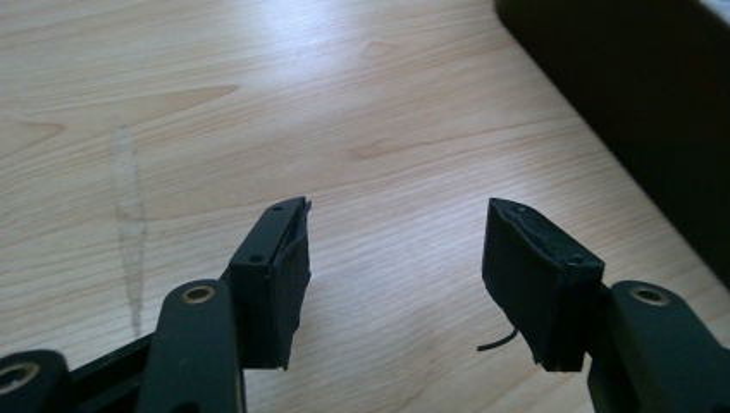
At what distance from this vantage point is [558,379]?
0.420 ft

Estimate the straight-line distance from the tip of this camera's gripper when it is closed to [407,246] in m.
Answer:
0.04

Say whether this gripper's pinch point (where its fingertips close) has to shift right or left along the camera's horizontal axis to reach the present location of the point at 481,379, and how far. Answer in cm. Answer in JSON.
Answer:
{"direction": "right", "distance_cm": 3.0}

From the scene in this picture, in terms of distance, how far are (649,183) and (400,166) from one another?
0.362 ft

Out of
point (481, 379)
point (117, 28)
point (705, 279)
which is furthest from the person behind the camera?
point (117, 28)

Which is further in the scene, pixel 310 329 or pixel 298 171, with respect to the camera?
pixel 298 171

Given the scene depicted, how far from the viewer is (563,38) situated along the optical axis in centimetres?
18.2

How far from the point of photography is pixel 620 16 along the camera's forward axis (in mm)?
153

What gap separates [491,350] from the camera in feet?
0.43

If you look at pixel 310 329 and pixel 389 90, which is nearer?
pixel 310 329

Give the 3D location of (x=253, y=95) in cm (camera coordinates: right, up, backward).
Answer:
(-5.2, 5.2, -17.5)

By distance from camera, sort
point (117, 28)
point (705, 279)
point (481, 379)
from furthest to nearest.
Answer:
point (117, 28)
point (705, 279)
point (481, 379)

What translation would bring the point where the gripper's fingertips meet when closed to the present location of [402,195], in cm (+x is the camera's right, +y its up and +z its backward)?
(0.6, 1.2, -4.4)

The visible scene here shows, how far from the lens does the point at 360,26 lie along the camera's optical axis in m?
0.20

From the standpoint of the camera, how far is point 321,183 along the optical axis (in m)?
0.16

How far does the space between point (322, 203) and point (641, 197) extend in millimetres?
143

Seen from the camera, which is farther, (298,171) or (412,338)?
(298,171)

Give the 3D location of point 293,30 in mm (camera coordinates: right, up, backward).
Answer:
(-38, 94, -198)

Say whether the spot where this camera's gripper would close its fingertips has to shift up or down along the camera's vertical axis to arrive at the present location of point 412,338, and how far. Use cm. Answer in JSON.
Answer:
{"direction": "down", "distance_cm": 3.9}

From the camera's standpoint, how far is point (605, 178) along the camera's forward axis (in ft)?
0.56

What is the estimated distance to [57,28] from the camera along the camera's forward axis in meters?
0.18

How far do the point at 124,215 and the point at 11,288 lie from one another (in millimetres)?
41

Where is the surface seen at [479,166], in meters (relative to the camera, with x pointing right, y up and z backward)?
(0.051, 0.018, -0.168)

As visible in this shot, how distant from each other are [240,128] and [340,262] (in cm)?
7.6

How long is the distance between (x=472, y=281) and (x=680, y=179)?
0.10 meters

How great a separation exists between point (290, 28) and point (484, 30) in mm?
110

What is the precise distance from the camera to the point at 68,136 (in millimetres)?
155
